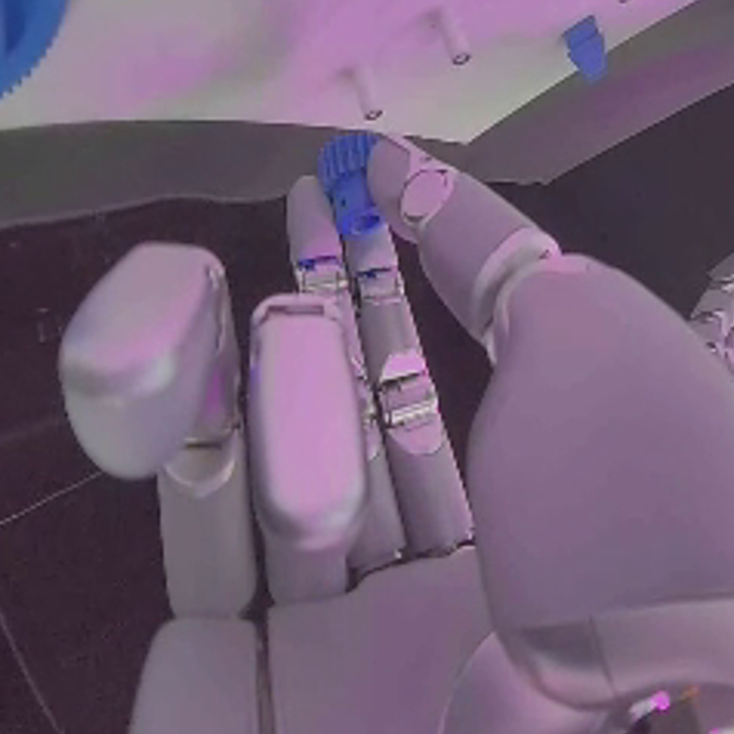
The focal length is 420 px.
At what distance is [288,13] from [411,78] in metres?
0.087

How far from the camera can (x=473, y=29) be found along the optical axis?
0.158m

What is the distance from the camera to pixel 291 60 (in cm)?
14.0

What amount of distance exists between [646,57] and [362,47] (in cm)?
25.4

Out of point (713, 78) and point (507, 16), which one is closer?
point (507, 16)

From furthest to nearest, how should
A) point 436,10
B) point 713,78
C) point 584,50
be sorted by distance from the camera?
point 713,78 → point 584,50 → point 436,10

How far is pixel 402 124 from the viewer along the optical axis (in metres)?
0.232

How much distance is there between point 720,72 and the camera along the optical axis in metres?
0.323

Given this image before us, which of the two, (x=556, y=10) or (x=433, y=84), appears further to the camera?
(x=433, y=84)

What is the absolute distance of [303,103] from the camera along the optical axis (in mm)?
172

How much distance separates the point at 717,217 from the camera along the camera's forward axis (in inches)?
19.40

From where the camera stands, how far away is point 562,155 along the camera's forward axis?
0.482 m

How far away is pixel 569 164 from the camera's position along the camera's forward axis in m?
0.556

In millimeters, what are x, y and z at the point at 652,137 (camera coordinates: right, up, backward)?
(449, 297, -513)

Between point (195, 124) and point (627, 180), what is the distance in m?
0.673

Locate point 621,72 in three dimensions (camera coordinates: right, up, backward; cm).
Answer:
(19.9, 19.4, -25.7)

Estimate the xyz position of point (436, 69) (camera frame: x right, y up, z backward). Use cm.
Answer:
(3.0, 11.8, -18.3)

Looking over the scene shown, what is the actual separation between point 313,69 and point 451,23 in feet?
0.189

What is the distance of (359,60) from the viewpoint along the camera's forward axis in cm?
15.5

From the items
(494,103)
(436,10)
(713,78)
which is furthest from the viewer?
(713,78)

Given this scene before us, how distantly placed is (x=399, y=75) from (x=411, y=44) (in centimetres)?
2.2

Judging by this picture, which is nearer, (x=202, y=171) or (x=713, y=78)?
(x=202, y=171)

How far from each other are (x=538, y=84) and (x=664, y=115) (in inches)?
16.31
